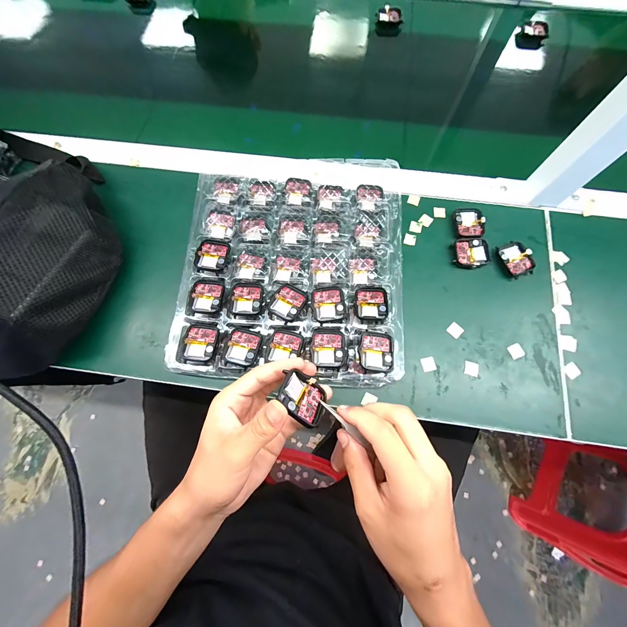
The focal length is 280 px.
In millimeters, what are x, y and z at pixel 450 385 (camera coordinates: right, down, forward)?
(160, 84, 330)

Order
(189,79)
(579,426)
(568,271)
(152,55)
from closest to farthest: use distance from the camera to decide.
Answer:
(579,426)
(568,271)
(152,55)
(189,79)

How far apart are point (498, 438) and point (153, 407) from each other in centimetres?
109.9

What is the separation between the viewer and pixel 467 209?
38.7 centimetres

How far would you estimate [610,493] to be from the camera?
3.199 feet

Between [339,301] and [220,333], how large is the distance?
0.144 metres

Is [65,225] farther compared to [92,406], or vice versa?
[92,406]

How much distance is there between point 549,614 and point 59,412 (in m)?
1.730

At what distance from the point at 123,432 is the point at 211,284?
101.1 cm

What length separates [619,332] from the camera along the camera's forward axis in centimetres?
34.7

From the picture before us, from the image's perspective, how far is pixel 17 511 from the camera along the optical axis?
89.7 centimetres

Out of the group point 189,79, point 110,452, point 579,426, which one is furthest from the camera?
point 110,452

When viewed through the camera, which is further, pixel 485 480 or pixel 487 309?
pixel 485 480

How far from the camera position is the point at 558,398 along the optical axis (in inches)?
12.73

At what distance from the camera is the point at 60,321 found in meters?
0.318

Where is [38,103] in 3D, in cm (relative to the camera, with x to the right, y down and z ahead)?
(-40.6, -31.0, 41.7)

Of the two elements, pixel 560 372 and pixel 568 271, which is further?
pixel 568 271

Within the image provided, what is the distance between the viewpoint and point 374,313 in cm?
32.7

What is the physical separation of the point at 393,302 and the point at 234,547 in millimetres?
363

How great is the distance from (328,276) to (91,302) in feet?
0.945

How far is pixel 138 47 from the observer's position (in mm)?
757

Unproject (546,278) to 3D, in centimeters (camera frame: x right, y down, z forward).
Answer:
(29.8, -4.5, 36.1)

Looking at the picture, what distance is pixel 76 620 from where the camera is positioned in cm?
15.2
